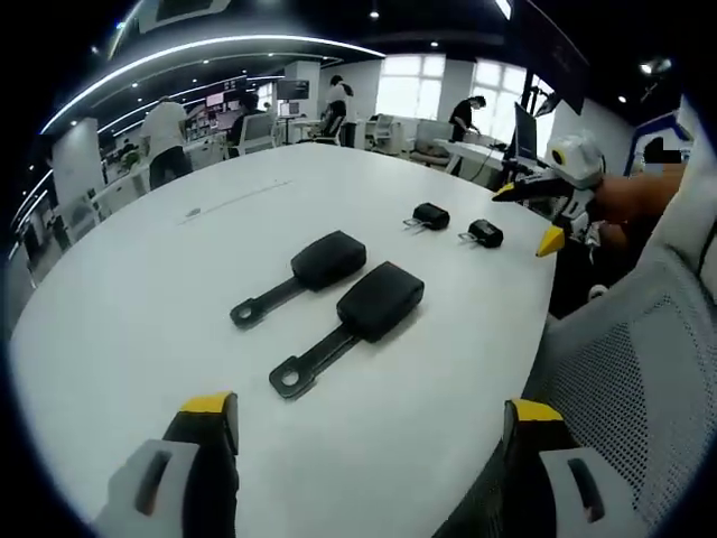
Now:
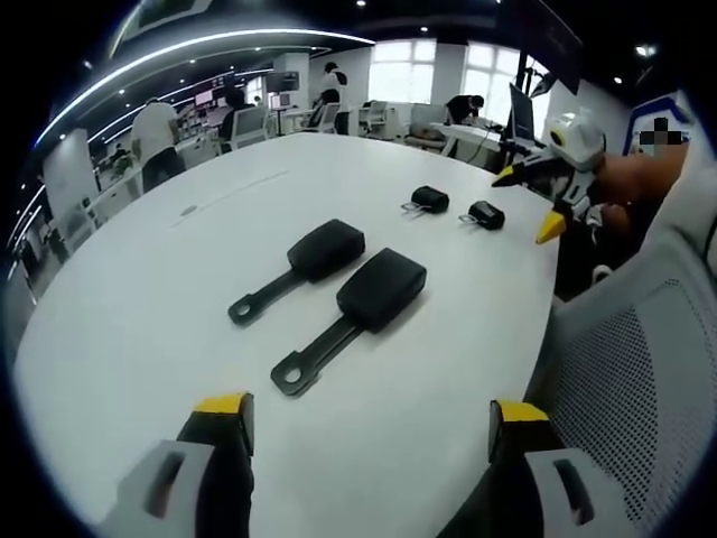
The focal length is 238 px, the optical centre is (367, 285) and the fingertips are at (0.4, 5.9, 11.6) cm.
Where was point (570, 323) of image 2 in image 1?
[563, 339]
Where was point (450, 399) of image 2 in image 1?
[445, 408]
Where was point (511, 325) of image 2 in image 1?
[504, 340]
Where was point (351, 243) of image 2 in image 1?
[353, 255]
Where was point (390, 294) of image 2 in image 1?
[388, 306]
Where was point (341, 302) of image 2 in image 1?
[340, 311]
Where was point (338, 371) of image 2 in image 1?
[336, 377]
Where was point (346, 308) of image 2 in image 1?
[345, 317]
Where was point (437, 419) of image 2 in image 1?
[431, 427]
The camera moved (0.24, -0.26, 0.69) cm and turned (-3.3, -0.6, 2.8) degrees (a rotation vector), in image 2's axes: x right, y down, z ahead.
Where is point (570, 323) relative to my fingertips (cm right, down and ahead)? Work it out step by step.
In image 1: (563, 339)
Lens distortion: too large to triangulate
Estimated depth ≈ 17.9 cm
Right of the camera ≈ 21.2 cm
Down from the camera ≈ 3.9 cm
From the fingertips = (right, down, depth) - fingertips = (21.2, 3.9, 17.9) - (0.4, 5.9, 11.6) = (20.8, -2.0, 6.3) cm
If I closed now, would that point be between the fingertips? no
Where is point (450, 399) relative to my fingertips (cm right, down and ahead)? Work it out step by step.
In image 1: (445, 408)
Lens distortion: too large to triangulate
Estimated depth ≈ 15.1 cm
Right of the camera ≈ 6.0 cm
Down from the camera ≈ 8.3 cm
From the fingertips = (right, down, depth) - fingertips = (6.0, 8.3, 15.1) - (0.4, 5.9, 11.6) = (5.6, 2.4, 3.5) cm
If I closed now, would that point be between the fingertips? no
